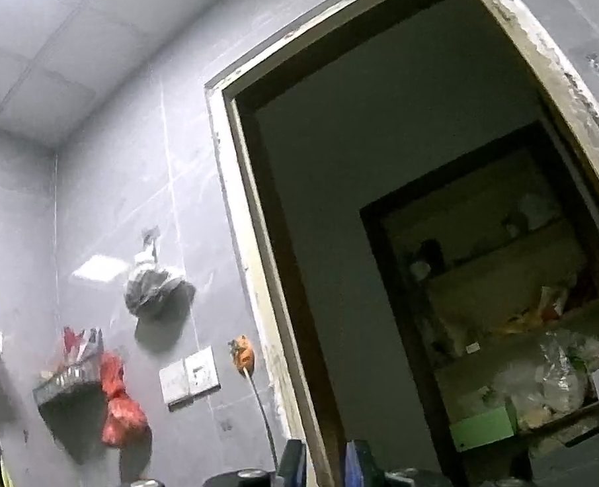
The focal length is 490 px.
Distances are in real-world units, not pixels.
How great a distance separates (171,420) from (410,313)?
1336 mm

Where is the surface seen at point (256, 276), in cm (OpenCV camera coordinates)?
(-9.2, 7.0, 104.4)

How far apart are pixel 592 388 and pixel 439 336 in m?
0.705

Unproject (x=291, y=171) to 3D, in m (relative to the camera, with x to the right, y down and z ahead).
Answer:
(-0.043, -0.368, 2.472)

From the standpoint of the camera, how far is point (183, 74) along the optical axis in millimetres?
1399

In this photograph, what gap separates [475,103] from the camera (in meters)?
2.128

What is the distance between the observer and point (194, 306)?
1.111m

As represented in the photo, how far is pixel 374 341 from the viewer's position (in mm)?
2089

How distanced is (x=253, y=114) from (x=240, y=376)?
2.445 ft

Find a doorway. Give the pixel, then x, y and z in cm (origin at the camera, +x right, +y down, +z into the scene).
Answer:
(385, 205), at (40.6, -18.8, 233.1)

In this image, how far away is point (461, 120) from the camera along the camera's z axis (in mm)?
2158

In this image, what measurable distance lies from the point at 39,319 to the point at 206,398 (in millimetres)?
732

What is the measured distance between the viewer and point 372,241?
90.06 inches

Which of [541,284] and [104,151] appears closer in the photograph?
[104,151]

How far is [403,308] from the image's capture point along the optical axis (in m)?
2.139

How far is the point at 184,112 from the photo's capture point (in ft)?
4.387

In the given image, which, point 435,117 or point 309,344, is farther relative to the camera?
point 435,117

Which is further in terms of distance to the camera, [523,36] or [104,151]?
[104,151]
